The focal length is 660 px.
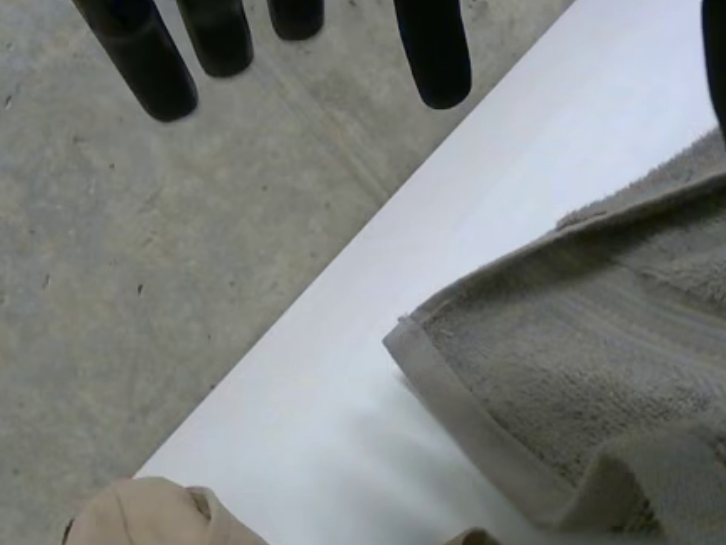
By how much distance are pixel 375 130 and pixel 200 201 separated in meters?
0.173

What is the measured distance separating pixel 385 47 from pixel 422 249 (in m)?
0.215

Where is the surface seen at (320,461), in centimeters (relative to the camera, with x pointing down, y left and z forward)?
(11.5, 2.6, 40.7)

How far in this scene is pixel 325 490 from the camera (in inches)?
15.20

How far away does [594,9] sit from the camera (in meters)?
0.644

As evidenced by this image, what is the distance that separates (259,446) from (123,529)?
17.0cm

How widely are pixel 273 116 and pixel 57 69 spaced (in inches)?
6.46

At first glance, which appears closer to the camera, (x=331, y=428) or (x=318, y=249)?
(x=331, y=428)

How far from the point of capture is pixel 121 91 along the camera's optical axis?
0.522m

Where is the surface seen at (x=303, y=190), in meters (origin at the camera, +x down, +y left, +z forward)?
(-0.072, 0.051, 0.585)

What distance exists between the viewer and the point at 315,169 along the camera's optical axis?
1.935ft

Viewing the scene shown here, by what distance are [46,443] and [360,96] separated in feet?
1.252

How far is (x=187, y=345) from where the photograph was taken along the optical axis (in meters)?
0.550

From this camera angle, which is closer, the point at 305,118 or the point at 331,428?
the point at 331,428

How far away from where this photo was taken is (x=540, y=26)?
684 mm

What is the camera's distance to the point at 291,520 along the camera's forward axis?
0.384 meters

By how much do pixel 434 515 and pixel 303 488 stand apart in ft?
0.323

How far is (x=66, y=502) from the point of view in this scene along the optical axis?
0.519 m

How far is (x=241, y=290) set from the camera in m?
0.566

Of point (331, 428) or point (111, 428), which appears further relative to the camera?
point (111, 428)

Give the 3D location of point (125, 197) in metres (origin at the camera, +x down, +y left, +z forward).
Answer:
(-0.058, 0.183, 0.526)
